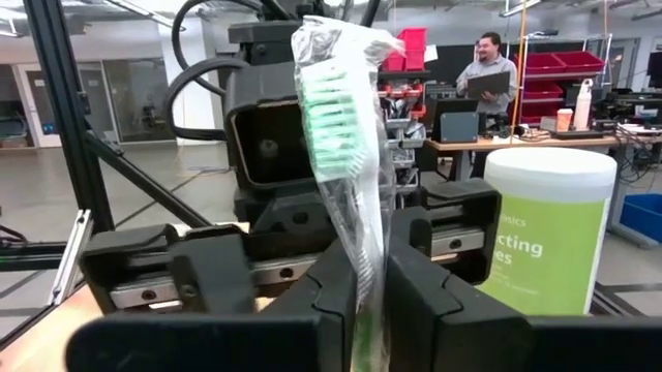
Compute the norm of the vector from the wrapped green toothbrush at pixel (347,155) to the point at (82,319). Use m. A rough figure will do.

Roughly 0.53 m.

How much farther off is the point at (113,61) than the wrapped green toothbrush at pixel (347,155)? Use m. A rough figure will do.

Roughly 4.48 m.

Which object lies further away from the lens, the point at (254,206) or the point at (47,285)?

The point at (47,285).

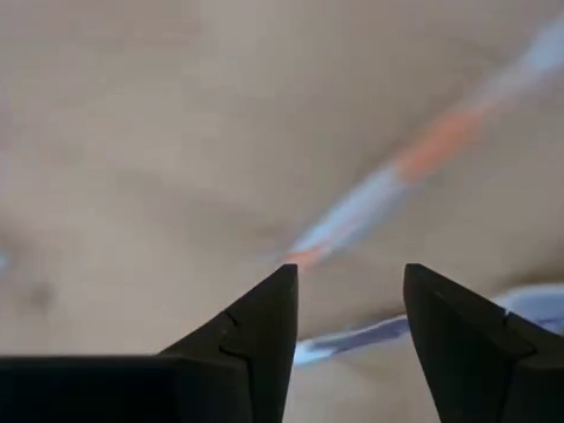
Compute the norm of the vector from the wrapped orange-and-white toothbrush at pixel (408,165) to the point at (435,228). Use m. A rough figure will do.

Roughly 0.03 m.

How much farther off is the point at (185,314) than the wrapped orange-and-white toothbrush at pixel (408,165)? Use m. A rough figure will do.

Roughly 0.07 m.

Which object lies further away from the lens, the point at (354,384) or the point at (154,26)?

The point at (354,384).

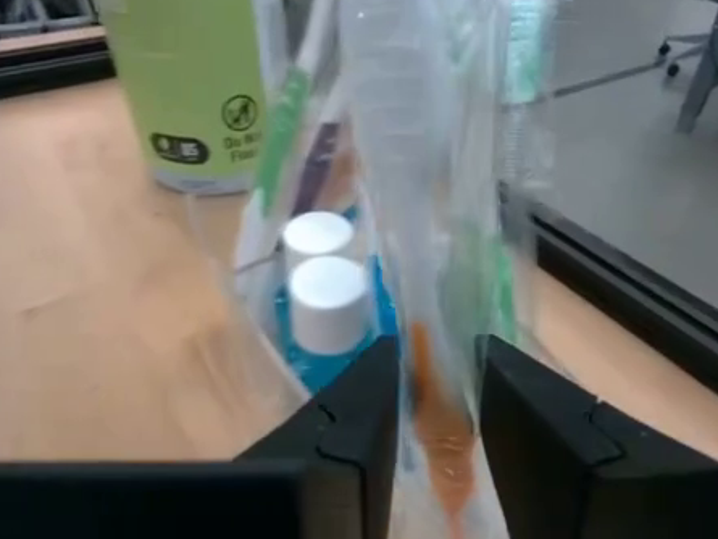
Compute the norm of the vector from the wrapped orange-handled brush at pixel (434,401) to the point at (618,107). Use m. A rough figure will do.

Roughly 2.85 m.

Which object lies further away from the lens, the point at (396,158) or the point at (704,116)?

The point at (704,116).

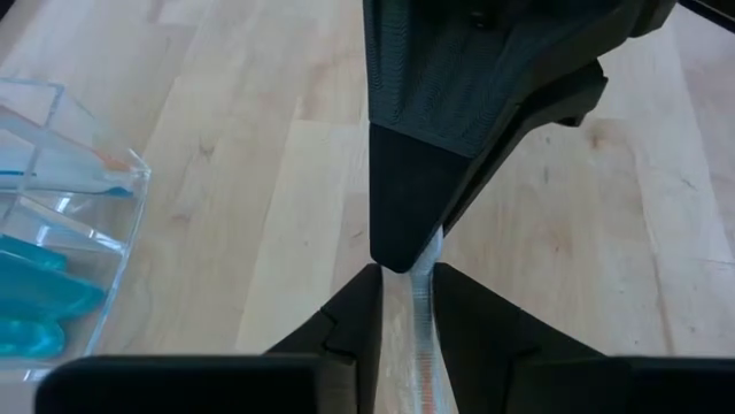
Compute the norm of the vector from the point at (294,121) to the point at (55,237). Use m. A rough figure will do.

Roughly 0.16 m.

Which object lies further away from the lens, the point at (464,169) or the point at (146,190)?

The point at (146,190).

